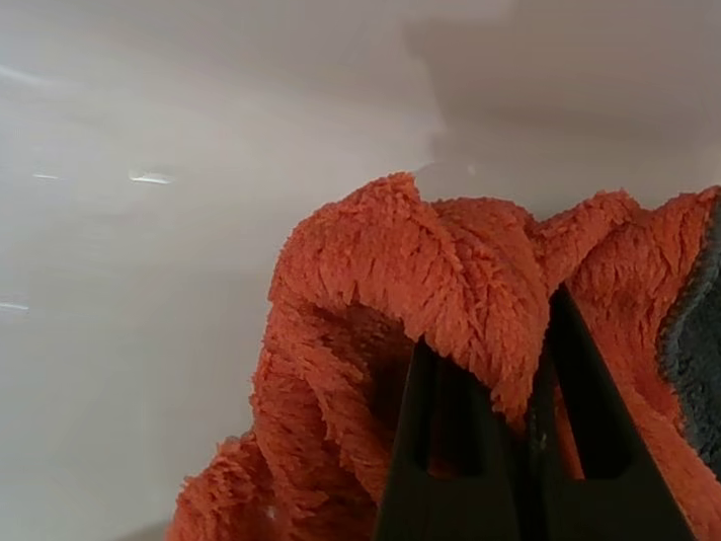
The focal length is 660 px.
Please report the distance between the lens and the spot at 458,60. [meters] 0.155 meters
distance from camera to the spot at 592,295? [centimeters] 12.6 centimeters
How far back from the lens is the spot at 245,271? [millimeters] 165 millimeters
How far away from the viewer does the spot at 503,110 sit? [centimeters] 16.7 centimeters
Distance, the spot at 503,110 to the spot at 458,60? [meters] 0.019 meters
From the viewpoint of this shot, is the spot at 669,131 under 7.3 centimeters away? no
